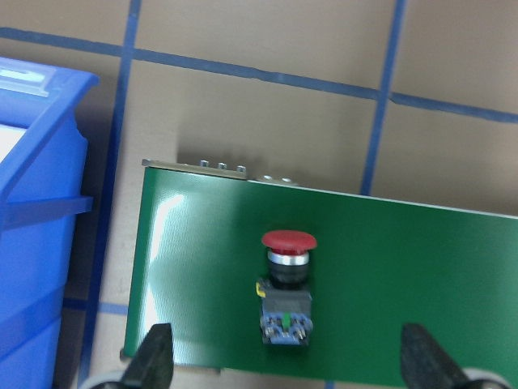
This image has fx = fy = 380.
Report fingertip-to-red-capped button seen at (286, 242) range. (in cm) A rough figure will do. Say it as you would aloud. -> twelve centimetres
